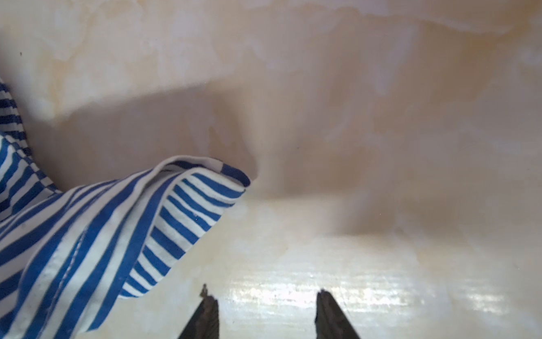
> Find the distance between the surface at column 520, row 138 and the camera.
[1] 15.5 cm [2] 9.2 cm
2
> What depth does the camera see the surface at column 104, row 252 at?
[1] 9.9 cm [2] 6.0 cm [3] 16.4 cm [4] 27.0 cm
1
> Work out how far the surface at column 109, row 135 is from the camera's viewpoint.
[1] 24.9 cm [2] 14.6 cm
2
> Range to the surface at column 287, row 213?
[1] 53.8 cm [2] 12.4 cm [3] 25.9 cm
2
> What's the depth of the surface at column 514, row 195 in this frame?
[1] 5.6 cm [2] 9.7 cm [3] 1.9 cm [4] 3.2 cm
2
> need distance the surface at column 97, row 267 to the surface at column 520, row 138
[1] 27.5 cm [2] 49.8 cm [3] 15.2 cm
3
